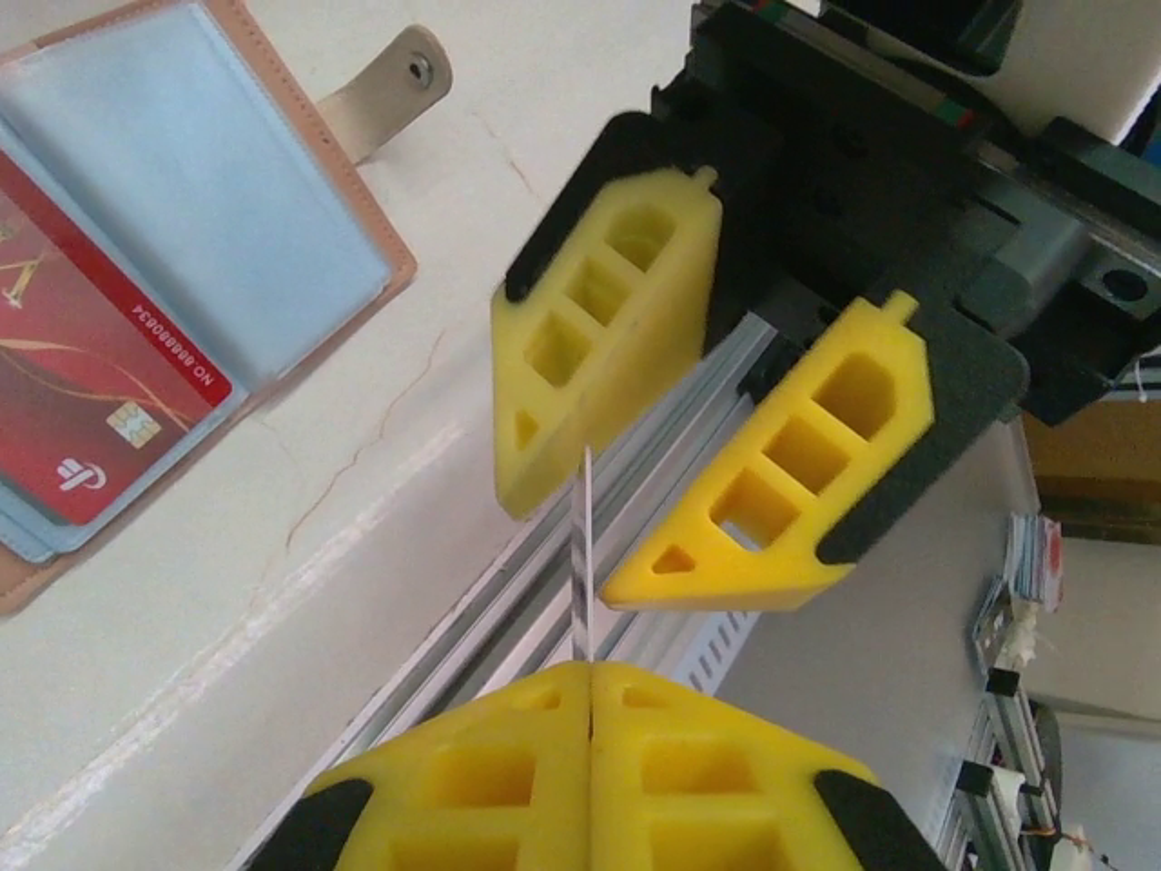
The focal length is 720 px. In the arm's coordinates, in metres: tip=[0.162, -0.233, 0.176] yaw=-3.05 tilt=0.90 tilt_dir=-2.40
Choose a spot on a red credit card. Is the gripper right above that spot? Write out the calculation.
Red credit card: at (91, 400)
Going straight down, the gripper lands at: (202, 573)
Offset right in the picture ≈ -0.031 m
Offset up in the picture ≈ 0.049 m
Picture right, in the arm's axes = (cos(yaw), sin(yaw)) = (cos(-3.05), sin(-3.05)) = (-0.996, -0.091)
Picture up, in the arm's axes = (-sin(yaw), cos(yaw)) = (0.091, -0.996)
Move = offset right × picture right + offset up × picture up = -0.031 × (-0.996, -0.091) + 0.049 × (0.091, -0.996) = (0.035, -0.046) m
New position = tip + move = (0.162, -0.233) + (0.035, -0.046) = (0.197, -0.279) m
Distance to move = √(0.035² + (-0.046)²) = 0.058 m
Lined up (within 0.02 m)? 0.058 ≥ 0.02, so no
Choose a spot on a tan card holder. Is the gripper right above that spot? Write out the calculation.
Tan card holder: at (363, 273)
Going straight down, the gripper lands at: (202, 573)
Offset right in the picture ≈ 0.043 m
Offset up in the picture ≈ 0.094 m
Picture right, in the arm's axes = (cos(yaw), sin(yaw)) = (cos(-3.05), sin(-3.05)) = (-0.996, -0.091)
Picture up, in the arm's axes = (-sin(yaw), cos(yaw)) = (0.091, -0.996)
Move = offset right × picture right + offset up × picture up = 0.043 × (-0.996, -0.091) + 0.094 × (0.091, -0.996) = (-0.034, -0.098) m
New position = tip + move = (0.162, -0.233) + (-0.034, -0.098) = (0.128, -0.331) m
Distance to move = √((-0.034)² + (-0.098)²) = 0.104 m
Lined up (within 0.02 m)? 0.104 ≥ 0.02, so no
